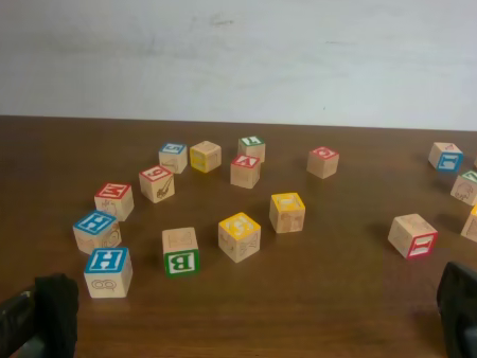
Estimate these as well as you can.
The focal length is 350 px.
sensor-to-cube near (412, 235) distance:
13.0 inches
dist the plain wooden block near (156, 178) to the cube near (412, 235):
11.0 inches
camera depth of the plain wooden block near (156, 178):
15.8 inches
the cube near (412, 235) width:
1.9 inches
